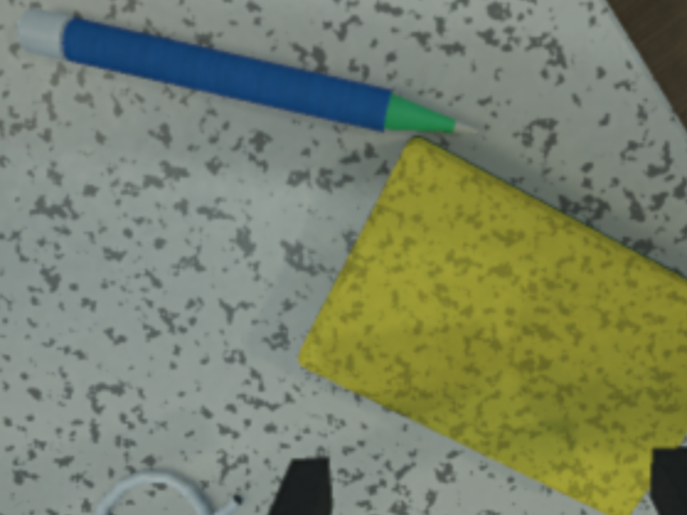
Who's farther from the camera here, pixel (38, 311) or the sponge @ (523, 331)?
Pixel (38, 311) lies farther out.

i need the depth for the marker @ (225, 75)
Use cm.
Depth: 18.9 cm.

Who's farther from the camera here, pixel (481, 77) or pixel (306, 454)?
Looks like pixel (306, 454).

Calculate the distance from the sponge @ (523, 331) to the marker @ (225, 75). Use cm.
My estimate is 10.7 cm.

